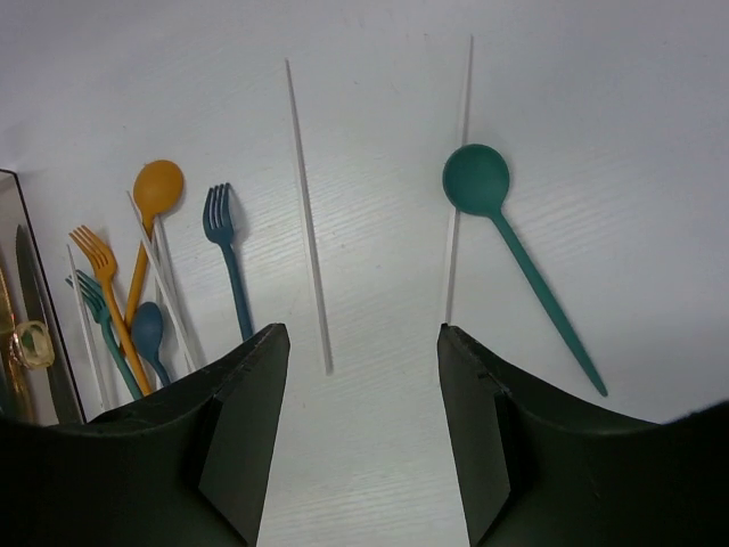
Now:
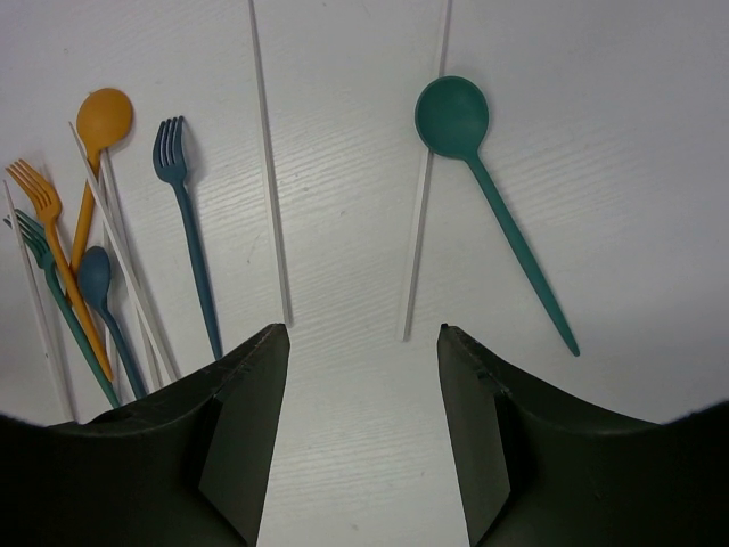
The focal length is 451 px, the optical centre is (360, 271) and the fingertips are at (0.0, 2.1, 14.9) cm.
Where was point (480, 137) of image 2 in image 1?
[502, 196]
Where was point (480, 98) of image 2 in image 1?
[501, 162]
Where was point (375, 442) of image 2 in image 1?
[414, 484]
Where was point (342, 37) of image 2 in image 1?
[373, 110]
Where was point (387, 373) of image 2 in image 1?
[424, 416]
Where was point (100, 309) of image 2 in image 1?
[152, 360]
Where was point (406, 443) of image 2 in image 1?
[444, 484]
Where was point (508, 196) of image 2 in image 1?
[531, 248]
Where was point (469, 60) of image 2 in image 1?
[489, 128]
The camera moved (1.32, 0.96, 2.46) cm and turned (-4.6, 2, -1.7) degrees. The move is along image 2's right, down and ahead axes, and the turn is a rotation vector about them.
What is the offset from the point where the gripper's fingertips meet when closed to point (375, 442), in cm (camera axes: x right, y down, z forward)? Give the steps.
Match in image 1: (414, 484)
Lens distortion: small, but there's too little parallax to triangulate reliably
Depth by eye: about 29.4 cm
Right of the camera = (x - centre x) * depth / focal length = (375 - 360) * 29.4 / 451 = 1.0 cm
Down from the camera = (y - centre y) * depth / focal length = (442 - 271) * 29.4 / 451 = 11.1 cm
Offset = (right, down, depth) - fingertips = (1.0, 11.1, 29.4) - (0.0, 2.1, 14.9) = (1.0, 9.0, 14.5) cm
Is that point where the fingertips would close? no
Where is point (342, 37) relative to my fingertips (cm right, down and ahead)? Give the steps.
Match in image 1: (373, 110)
Lens distortion: small, but there's too little parallax to triangulate reliably
Depth by eye: about 27.9 cm
Right of the camera: about -1.1 cm
Down from the camera: about -14.7 cm
Offset = (right, down, depth) - fingertips = (-1.1, -14.7, 27.9) - (0.0, 2.1, 14.9) = (-1.1, -16.8, 13.0) cm
Is that point where the fingertips would close? no
